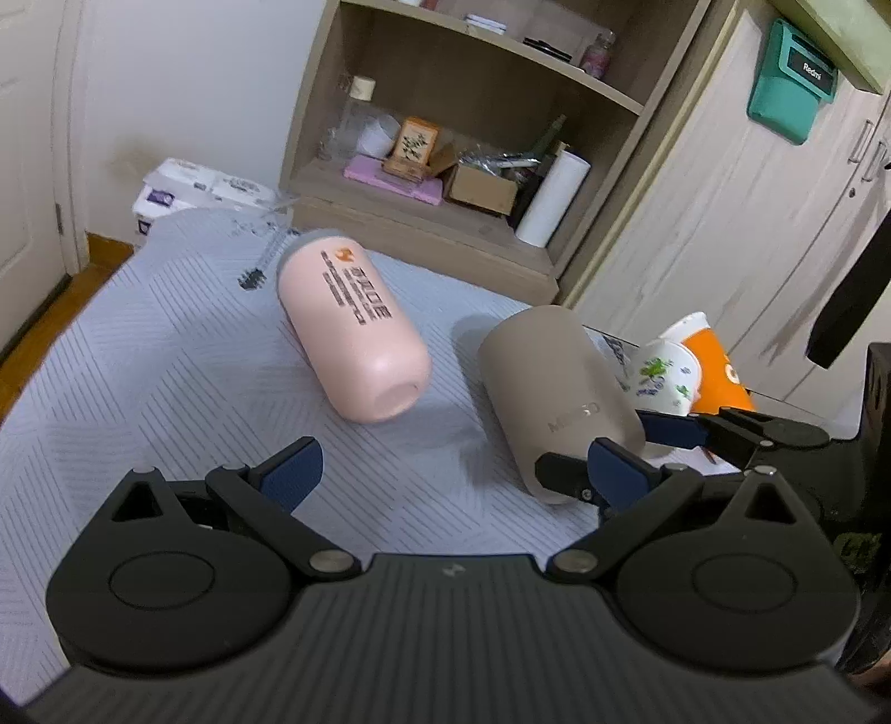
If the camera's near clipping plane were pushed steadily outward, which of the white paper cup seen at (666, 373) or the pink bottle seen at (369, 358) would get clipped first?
the pink bottle

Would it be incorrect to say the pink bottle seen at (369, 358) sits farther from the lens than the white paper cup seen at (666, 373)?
yes

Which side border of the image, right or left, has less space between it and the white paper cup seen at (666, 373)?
right

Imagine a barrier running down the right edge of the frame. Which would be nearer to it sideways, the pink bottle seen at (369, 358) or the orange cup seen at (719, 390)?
the orange cup

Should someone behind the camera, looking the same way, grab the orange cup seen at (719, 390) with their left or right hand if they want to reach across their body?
left

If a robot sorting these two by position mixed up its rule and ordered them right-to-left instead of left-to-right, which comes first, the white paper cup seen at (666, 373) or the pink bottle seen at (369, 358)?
the white paper cup

